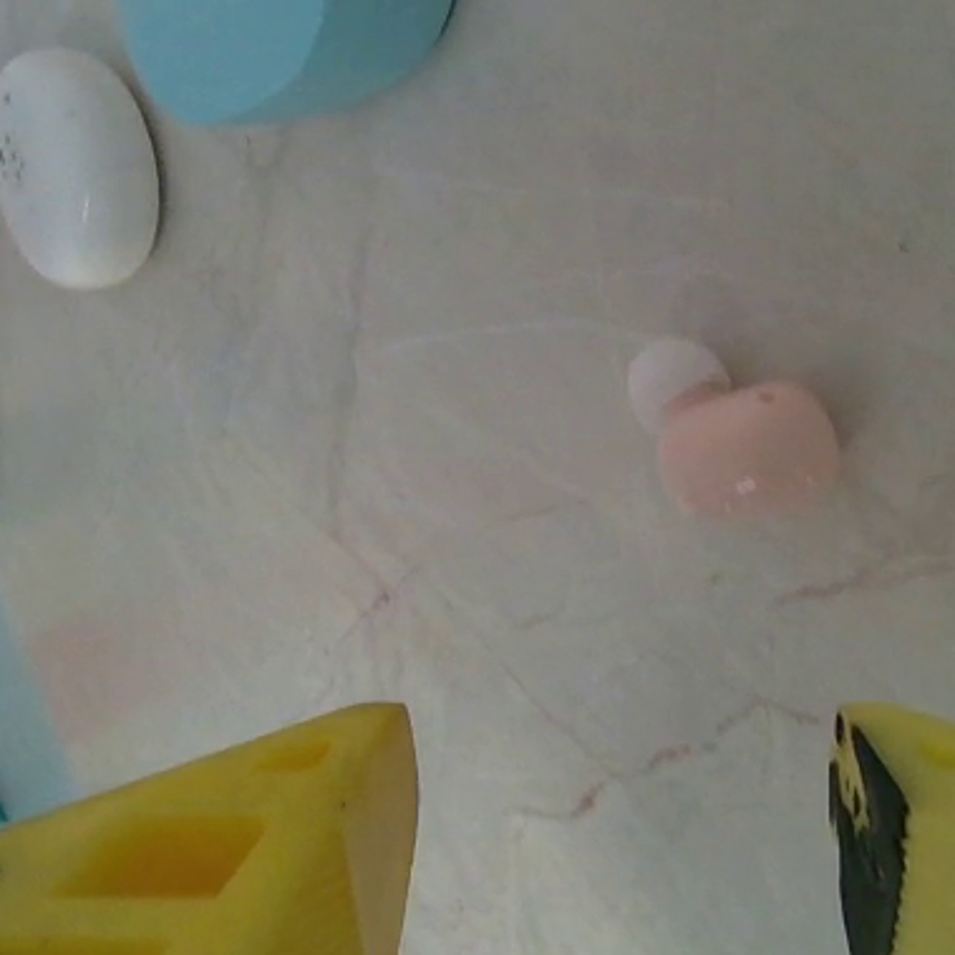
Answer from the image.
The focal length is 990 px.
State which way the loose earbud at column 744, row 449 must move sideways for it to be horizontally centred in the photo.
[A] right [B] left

B

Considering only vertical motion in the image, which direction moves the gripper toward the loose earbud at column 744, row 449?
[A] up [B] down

A

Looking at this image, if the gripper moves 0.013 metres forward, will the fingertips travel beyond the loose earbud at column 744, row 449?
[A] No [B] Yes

A

